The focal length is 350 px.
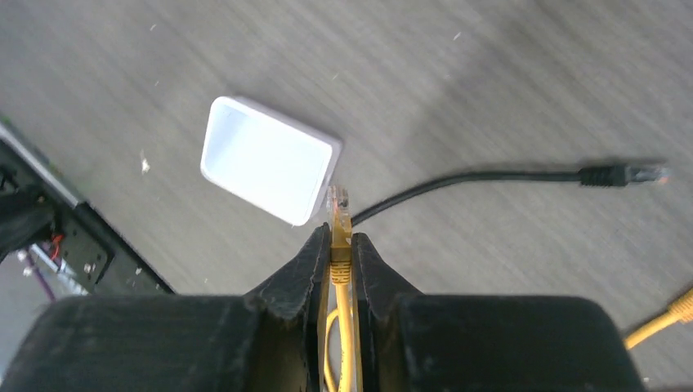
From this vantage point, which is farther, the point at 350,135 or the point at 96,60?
the point at 96,60

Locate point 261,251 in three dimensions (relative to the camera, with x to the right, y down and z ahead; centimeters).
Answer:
(-8.1, 5.0, 32.6)

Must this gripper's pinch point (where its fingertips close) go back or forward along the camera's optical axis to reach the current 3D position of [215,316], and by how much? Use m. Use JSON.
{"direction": "back", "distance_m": 0.111}

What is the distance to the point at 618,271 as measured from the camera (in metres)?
0.23

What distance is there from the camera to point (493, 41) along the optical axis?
214mm

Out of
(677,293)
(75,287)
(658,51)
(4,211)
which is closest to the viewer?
(658,51)

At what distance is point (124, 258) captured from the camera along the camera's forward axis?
0.40 meters

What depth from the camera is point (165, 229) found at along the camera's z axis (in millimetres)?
361

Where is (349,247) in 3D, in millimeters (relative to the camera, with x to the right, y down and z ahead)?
(0, 19, 133)

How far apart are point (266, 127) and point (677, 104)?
0.828ft

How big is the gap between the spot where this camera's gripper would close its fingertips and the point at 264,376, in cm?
9.9

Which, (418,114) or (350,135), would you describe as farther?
(350,135)

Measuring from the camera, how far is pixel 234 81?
0.28 metres

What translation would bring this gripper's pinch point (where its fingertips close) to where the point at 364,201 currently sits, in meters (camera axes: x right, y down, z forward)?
(0.016, -0.014, 0.127)

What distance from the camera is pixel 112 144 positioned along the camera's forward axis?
1.153ft

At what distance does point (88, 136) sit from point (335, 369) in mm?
343

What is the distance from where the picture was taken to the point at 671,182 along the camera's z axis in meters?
0.20

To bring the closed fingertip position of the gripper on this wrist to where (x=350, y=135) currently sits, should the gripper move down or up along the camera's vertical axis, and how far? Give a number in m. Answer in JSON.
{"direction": "up", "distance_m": 0.063}

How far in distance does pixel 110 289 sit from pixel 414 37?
0.44 m

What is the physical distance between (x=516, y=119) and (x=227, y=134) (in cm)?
20.6

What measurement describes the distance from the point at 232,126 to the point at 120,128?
0.495 feet

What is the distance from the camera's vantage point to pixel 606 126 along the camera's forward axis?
207 millimetres

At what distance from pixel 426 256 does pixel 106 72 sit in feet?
1.09

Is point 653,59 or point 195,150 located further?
point 195,150

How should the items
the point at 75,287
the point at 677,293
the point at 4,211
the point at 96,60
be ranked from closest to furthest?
the point at 677,293, the point at 96,60, the point at 4,211, the point at 75,287

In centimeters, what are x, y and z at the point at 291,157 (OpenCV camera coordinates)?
(-4.2, -3.0, 26.1)

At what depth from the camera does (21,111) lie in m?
0.38
